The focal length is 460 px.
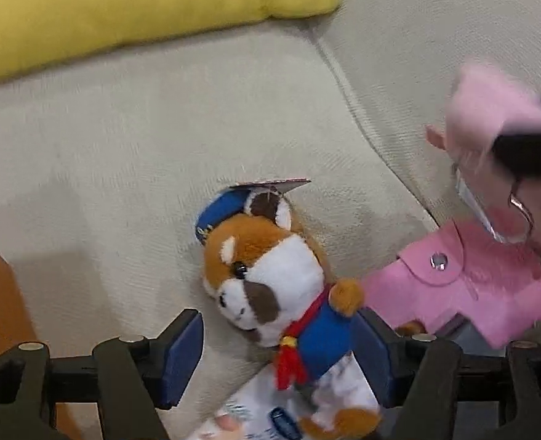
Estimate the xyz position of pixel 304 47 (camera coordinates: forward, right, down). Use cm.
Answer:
(34.1, 2.5, -13.3)

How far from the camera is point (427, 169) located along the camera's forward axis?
30.2cm

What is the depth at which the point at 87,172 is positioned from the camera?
0.872 ft

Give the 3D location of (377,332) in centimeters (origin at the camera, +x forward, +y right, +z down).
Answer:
(11.3, 2.7, 2.8)

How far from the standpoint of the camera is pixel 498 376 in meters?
0.086

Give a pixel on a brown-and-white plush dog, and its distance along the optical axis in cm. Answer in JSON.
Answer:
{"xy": [272, 273], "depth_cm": 19.1}

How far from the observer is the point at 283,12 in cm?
34.8

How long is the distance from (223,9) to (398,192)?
0.189 m

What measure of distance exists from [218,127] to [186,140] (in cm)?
2.3

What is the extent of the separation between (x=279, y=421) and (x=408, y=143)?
0.675 ft

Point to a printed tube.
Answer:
(272, 421)

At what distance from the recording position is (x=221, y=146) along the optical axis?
0.287m

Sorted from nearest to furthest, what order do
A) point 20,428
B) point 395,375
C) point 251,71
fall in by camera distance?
point 20,428
point 395,375
point 251,71

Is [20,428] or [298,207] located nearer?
[20,428]

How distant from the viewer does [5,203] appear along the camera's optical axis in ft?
0.813

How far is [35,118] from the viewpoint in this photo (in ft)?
0.912

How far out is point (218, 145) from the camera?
287 mm

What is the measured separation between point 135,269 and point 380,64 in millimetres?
235

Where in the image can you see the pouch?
[481,285]

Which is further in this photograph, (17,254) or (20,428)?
(17,254)
